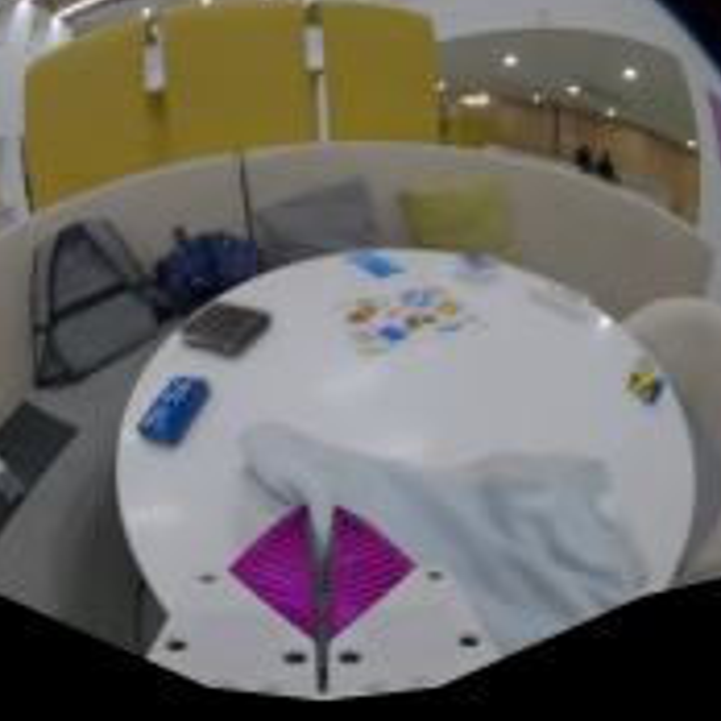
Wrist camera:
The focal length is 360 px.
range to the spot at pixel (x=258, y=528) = 27.7 centimeters
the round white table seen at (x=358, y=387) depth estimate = 42.7 centimeters
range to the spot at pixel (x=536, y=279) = 69.0 centimeters
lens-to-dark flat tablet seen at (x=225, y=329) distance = 49.2 centimeters
